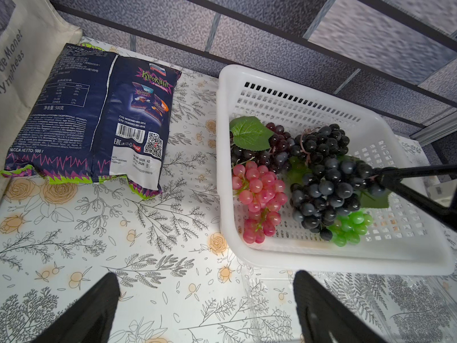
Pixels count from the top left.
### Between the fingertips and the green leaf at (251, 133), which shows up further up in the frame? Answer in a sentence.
The green leaf at (251, 133) is further up in the frame.

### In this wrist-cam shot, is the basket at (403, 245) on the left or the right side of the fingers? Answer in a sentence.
Aligning the TCP with the basket at (403, 245) requires a shift to the right.

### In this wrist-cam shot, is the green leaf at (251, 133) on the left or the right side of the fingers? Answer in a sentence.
Aligning the TCP with the green leaf at (251, 133) requires a shift to the right.

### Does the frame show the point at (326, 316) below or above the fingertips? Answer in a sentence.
In the frame, the point at (326, 316) is below the fingertips.

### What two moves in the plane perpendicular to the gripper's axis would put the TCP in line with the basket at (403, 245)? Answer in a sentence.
It's 31.8 centimetres right and 15.0 centimetres down in the gripper's frame.

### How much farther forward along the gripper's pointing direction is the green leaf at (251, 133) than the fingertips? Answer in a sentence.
The fingertips would draw even with the green leaf at (251, 133) after a forward move of 23.7 centimetres.

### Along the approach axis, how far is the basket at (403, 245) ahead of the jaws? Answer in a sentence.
In the pointing direction, the distance still to close between the jaws and the basket at (403, 245) is 15.9 centimetres.

